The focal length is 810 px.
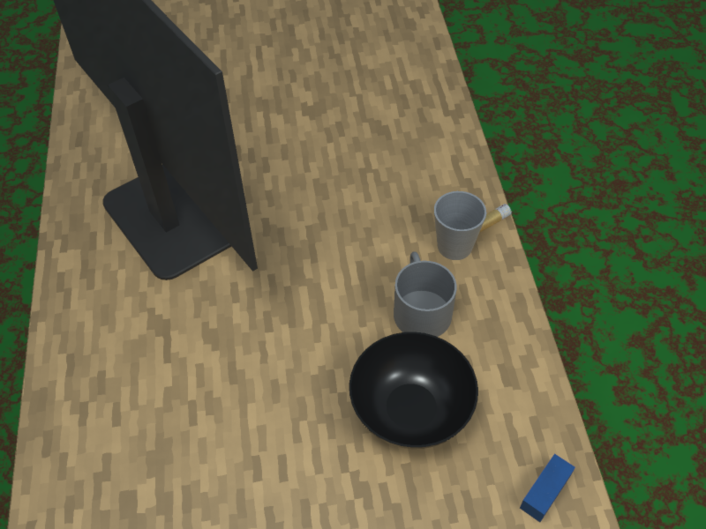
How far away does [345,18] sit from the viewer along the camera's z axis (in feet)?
5.372

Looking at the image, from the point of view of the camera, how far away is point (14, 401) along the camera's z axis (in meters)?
2.163

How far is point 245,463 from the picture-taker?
3.529ft

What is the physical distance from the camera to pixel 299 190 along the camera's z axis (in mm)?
1362

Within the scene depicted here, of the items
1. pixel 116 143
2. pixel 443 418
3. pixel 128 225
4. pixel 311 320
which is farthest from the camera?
pixel 116 143

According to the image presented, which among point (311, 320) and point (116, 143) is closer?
point (311, 320)

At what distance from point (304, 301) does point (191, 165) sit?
28.6cm

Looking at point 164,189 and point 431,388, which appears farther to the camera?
point 164,189

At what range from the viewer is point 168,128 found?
1.061 metres

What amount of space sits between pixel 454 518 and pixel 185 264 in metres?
0.559

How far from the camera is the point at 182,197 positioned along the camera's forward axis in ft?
4.402

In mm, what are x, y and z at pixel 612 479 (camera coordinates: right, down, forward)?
(647, 537, 2018)

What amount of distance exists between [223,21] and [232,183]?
80.1 cm

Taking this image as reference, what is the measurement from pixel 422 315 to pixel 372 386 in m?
0.121

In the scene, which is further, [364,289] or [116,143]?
[116,143]

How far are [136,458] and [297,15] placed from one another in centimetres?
96.9

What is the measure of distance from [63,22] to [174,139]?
0.366 metres

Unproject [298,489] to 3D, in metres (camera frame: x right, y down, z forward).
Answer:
(-0.071, 0.294, 1.053)

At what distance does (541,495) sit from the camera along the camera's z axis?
1015 mm

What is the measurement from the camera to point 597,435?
208.8 centimetres

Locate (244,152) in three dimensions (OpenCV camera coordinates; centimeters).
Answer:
(-19.1, -19.7, 141.7)

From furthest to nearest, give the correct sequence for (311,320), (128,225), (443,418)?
(128,225)
(311,320)
(443,418)

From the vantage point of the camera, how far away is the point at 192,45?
83.3 cm
